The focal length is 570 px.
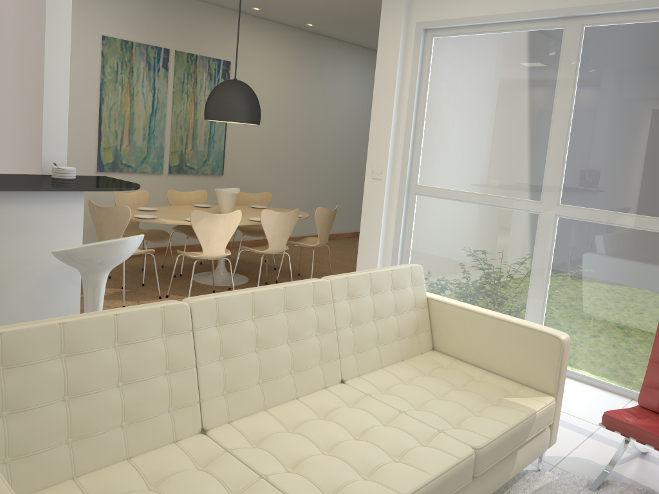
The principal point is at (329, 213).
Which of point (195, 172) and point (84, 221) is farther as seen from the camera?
point (195, 172)

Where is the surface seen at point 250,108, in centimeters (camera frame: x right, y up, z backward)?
(-82, 108, -585)

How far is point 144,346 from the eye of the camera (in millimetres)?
2034

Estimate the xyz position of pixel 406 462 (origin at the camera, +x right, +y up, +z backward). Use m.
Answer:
(0.28, -0.92, -2.11)

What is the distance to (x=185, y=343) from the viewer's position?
2.15 metres

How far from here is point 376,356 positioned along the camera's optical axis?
2926 mm

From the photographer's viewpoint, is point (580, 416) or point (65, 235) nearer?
point (65, 235)

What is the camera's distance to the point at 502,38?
15.0 ft

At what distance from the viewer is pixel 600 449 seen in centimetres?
322

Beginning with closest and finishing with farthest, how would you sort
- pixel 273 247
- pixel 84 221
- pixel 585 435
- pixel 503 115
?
pixel 585 435, pixel 503 115, pixel 273 247, pixel 84 221

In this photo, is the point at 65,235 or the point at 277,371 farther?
the point at 65,235

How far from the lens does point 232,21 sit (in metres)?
7.44

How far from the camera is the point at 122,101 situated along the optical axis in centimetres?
653

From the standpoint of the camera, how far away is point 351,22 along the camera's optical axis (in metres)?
7.60

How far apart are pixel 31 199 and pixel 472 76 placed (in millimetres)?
3447

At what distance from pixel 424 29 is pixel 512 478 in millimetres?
3680

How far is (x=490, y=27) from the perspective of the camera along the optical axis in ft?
15.2

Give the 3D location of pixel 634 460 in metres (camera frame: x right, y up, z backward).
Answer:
(1.68, -1.36, -3.13)

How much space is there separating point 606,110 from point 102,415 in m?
3.74

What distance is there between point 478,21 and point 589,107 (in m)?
1.16

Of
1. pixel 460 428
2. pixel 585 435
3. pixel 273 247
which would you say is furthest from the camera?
pixel 273 247

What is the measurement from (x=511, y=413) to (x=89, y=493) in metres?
1.77

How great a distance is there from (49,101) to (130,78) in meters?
3.07
